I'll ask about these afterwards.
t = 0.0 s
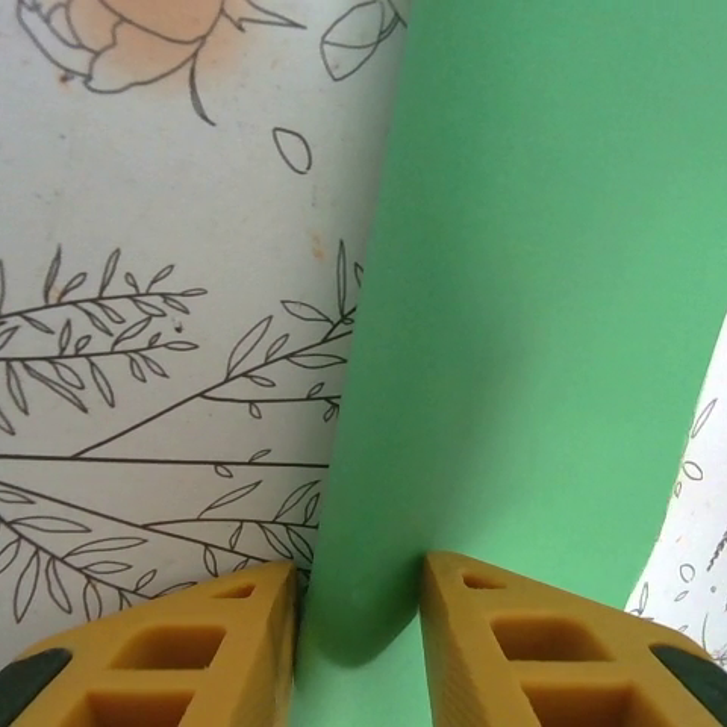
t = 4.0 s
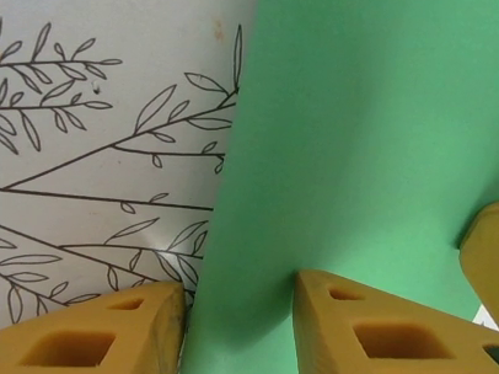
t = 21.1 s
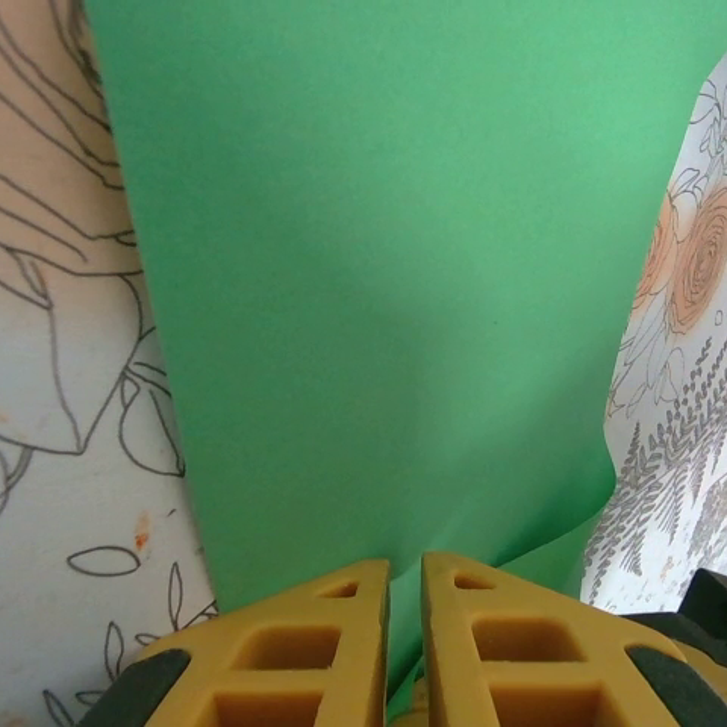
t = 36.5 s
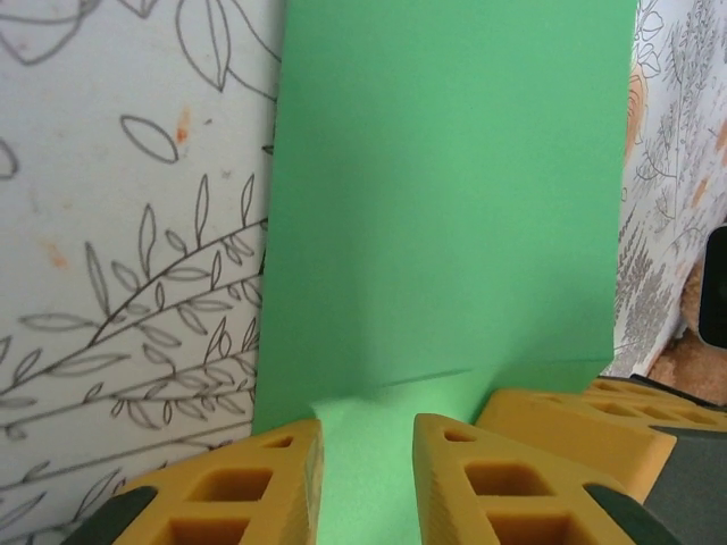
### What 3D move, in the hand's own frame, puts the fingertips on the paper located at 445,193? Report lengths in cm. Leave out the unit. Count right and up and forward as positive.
+1.5, +4.8, +1.8

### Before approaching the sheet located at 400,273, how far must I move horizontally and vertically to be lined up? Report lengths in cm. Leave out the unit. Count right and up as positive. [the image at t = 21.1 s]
-0.1, +5.1

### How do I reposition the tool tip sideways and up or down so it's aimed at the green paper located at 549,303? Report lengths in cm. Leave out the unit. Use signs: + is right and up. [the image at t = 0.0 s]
+2.9, +4.1

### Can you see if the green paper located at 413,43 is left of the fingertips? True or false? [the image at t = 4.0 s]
False

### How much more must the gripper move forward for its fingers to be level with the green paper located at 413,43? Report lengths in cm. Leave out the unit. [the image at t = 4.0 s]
1.2

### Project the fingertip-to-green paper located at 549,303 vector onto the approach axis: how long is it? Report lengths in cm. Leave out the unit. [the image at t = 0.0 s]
1.6

